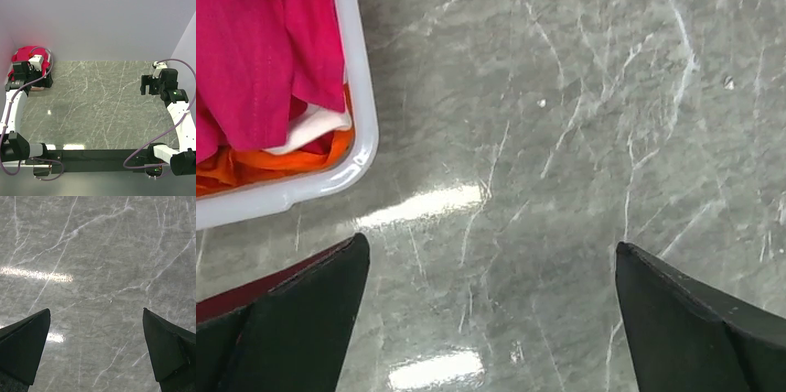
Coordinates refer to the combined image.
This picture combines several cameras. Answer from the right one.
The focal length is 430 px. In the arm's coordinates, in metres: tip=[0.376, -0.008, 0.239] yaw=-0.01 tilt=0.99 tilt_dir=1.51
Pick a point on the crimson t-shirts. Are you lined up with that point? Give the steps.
Crimson t-shirts: at (234, 32)
Where the gripper would land if lowered straight down: (484, 247)
Gap right in the image ≈ -0.150 m
Gap up in the image ≈ 0.126 m
Image right, in the arm's axes = (cos(yaw), sin(yaw)) = (cos(-0.01), sin(-0.01)) = (1.000, -0.010)
Image up, in the arm's axes = (-sin(yaw), cos(yaw)) = (0.010, 1.000)
Move = gap right × image right + gap up × image up = -0.150 × (1.000, -0.010) + 0.126 × (0.010, 1.000) = (-0.149, 0.128) m
Goal = tip + move = (0.376, -0.008) + (-0.149, 0.128) = (0.227, 0.120) m
Distance to move = √((-0.149)² + 0.128²) = 0.196 m
Lined up (within 0.02 m)? 0.196 ≥ 0.02, so no
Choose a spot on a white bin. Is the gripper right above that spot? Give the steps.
White bin: at (361, 119)
Where the gripper would land if lowered straight down: (484, 247)
Gap right in the image ≈ -0.079 m
Gap up in the image ≈ 0.080 m
Image right, in the arm's axes = (cos(yaw), sin(yaw)) = (cos(-0.01), sin(-0.01)) = (1.000, -0.010)
Image up, in the arm's axes = (-sin(yaw), cos(yaw)) = (0.010, 1.000)
Move = gap right × image right + gap up × image up = -0.079 × (1.000, -0.010) + 0.080 × (0.010, 1.000) = (-0.078, 0.081) m
Goal = tip + move = (0.376, -0.008) + (-0.078, 0.081) = (0.298, 0.073) m
Distance to move = √((-0.078)² + 0.081²) = 0.112 m
Lined up (within 0.02 m)? 0.112 ≥ 0.02, so no
